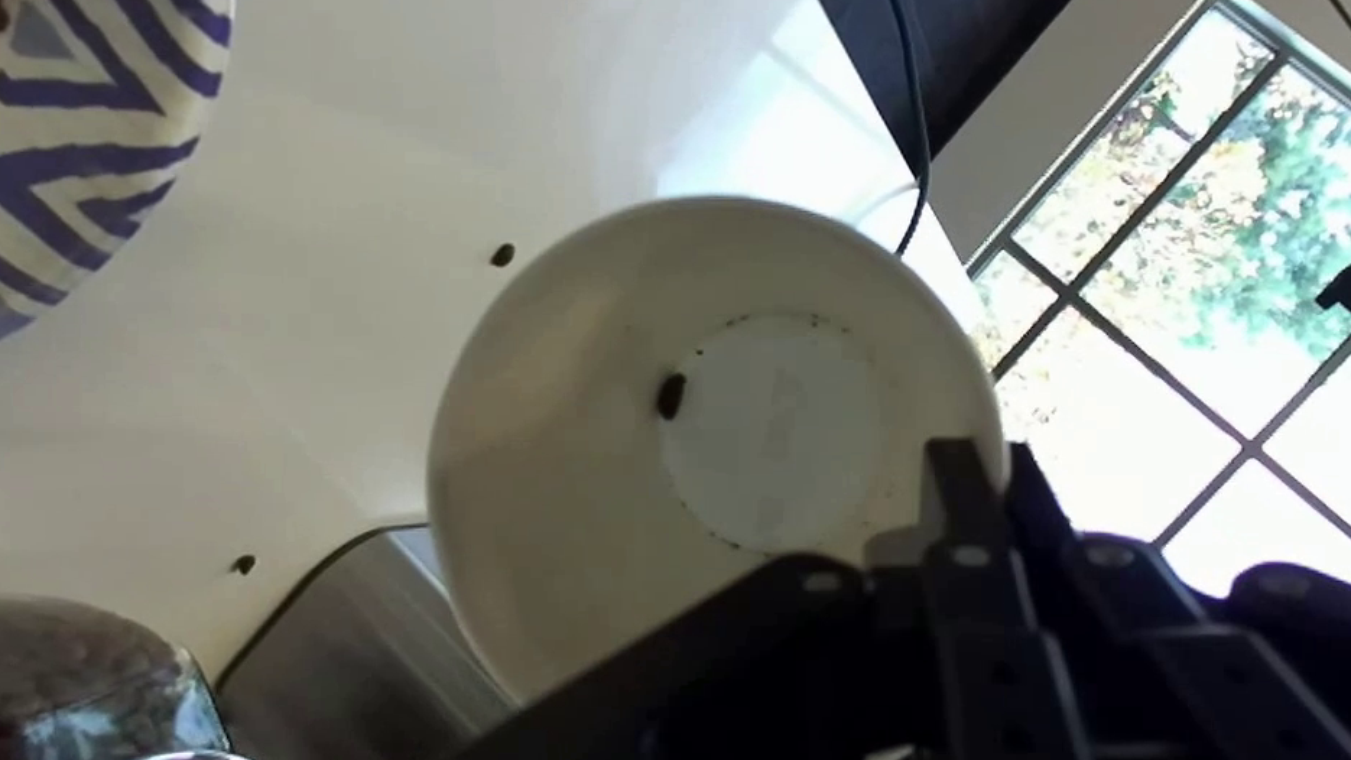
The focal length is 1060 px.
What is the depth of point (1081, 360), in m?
3.899
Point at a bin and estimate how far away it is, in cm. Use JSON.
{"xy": [346, 662], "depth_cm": 50.0}
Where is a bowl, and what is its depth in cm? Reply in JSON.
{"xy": [123, 62], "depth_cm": 20.2}
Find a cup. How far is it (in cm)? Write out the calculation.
Location: (572, 480)
Edges: (428, 514), (945, 307)
Span in the image = √((945 - 428)² + (514 - 307)²) = 557 px
Real span ≈ 9.3 cm
Distance from the camera = focal length × real span / span in the image = 1060 × 9.3 / 557 = 17.7 cm
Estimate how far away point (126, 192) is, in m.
0.213
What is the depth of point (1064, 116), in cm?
368.7
